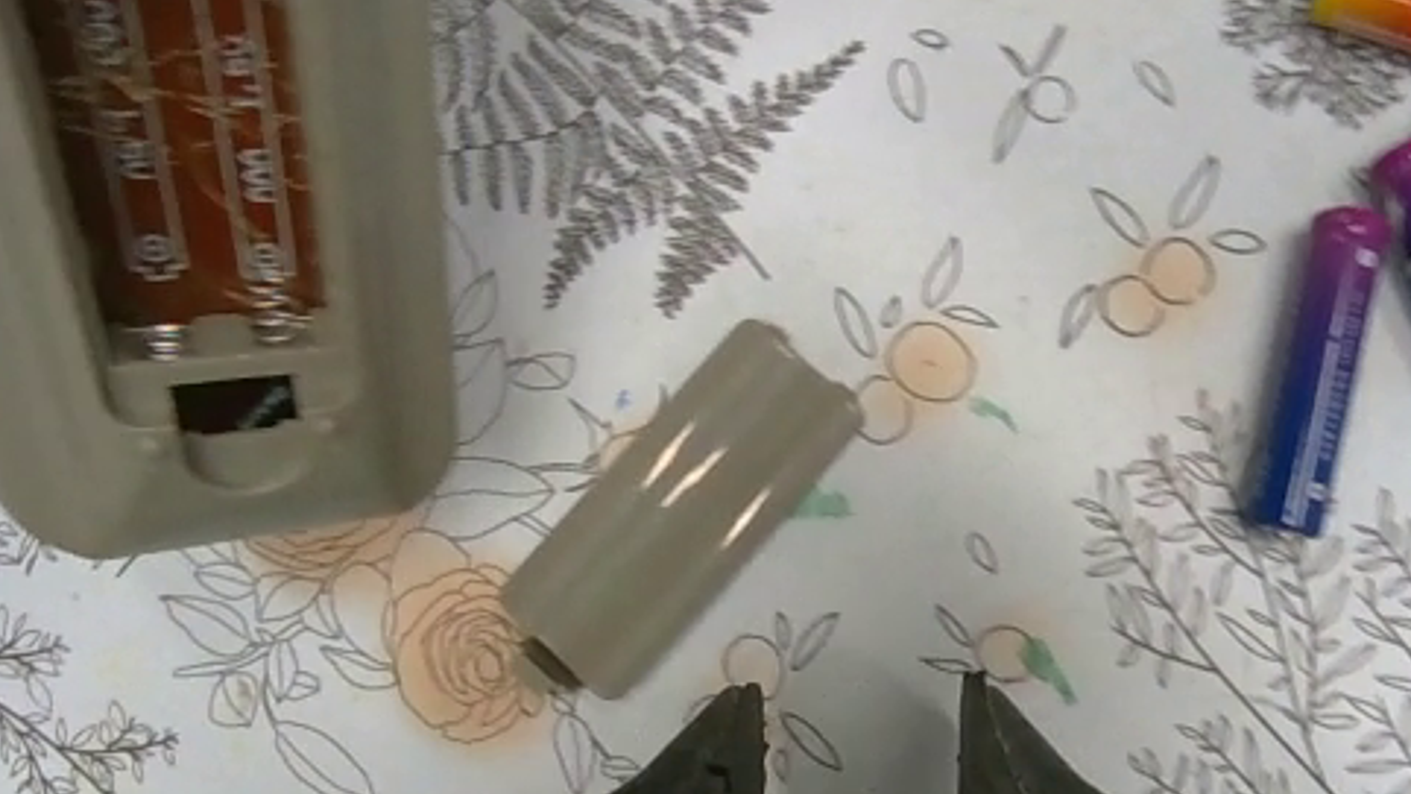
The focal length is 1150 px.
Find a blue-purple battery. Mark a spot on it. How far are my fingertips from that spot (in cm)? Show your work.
Where the fingertips would meet: pixel (859, 714), depth: about 14.9 cm
Blue-purple battery: pixel (1348, 247), depth: about 14.8 cm
Forward = object depth - fingertip depth = 14.8 - 14.9 = -0.1 cm
Right of the fingertips: about 6.3 cm
Down from the fingertips: about -6.0 cm
Distance = sqrt(forward^2 + right^2 + down^2) = sqrt((-0.1)^2 + 6.3^2 + (-6.0)^2) = 8.7 cm
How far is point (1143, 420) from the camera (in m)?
0.160
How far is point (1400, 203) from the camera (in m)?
0.149
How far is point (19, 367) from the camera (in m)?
0.113
